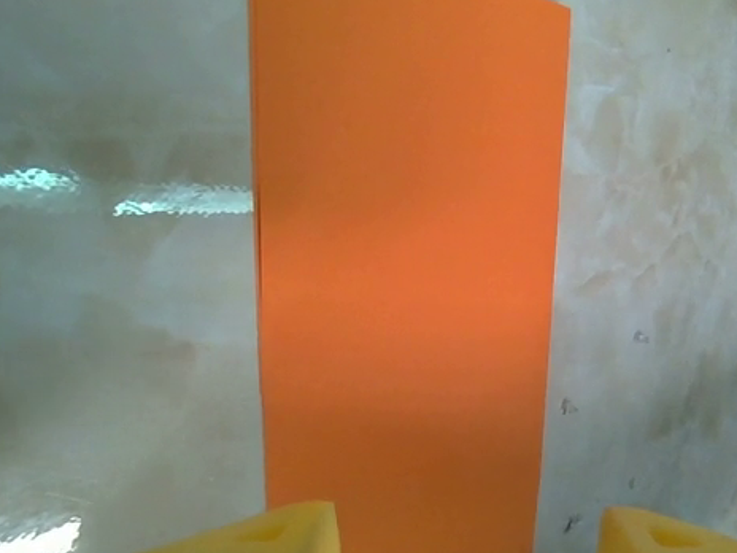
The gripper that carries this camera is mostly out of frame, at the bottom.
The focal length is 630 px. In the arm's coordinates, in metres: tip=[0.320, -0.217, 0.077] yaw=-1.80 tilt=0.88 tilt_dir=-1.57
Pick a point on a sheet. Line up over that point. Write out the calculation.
Sheet: pixel (404, 285)
Spot straight below the gripper: (250, 416)
Error right in the image ≈ 0.043 m
Error up in the image ≈ 0.020 m
Image right, in the arm's axes = (cos(yaw), sin(yaw)) = (cos(-1.80), sin(-1.80)) = (-0.227, -0.974)
Image up, in the arm's axes = (-sin(yaw), cos(yaw)) = (0.974, -0.227)
Move = error right × image right + error up × image up = 0.043 × (-0.227, -0.974) + 0.020 × (0.974, -0.227) = (0.010, -0.046) m
Target = tip + move = (0.320, -0.217) + (0.010, -0.046) = (0.330, -0.263) m
Length of the move = √(0.010² + (-0.046)²) = 0.047 m
Lined up before the move (within 0.02 m)? 0.047 ≥ 0.02, so no
